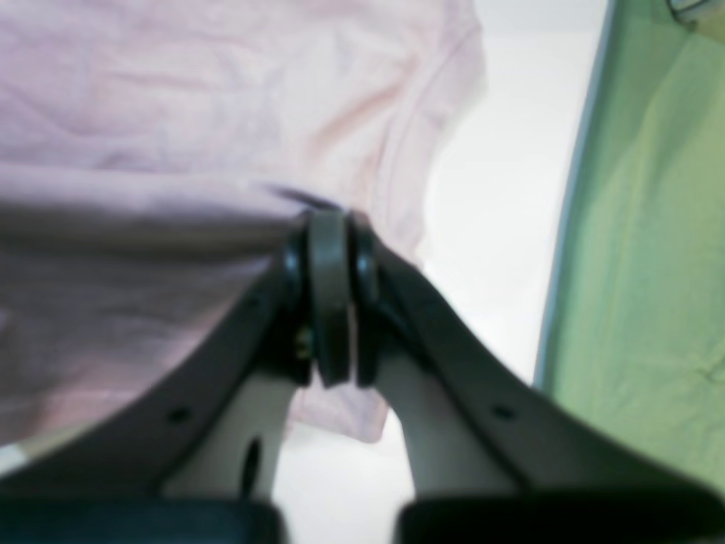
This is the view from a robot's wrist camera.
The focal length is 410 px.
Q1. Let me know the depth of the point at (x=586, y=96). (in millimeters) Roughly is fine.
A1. approximately 265 mm

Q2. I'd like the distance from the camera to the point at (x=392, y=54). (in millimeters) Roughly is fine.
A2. approximately 218 mm

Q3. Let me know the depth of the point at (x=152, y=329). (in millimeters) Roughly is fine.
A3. approximately 165 mm

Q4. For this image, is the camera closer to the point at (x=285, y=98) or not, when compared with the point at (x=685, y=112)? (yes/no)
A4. yes

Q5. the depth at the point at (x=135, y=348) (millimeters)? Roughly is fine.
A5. approximately 163 mm

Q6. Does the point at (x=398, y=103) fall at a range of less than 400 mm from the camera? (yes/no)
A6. yes

